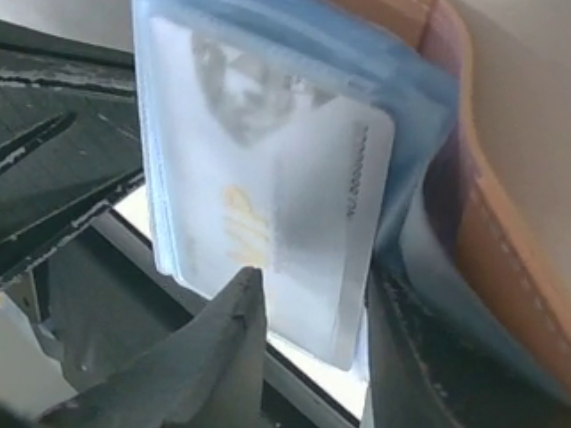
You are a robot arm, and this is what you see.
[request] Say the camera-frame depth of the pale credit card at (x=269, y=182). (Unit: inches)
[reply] 5.7 in
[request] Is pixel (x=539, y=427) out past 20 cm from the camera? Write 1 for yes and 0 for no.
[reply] 0
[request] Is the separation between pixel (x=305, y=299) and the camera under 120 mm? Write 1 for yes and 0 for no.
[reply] 0
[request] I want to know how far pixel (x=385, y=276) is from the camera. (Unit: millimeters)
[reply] 134 mm
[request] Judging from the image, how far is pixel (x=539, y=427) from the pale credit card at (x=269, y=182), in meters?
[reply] 0.088 m
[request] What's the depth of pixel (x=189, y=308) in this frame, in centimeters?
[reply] 26.5 cm
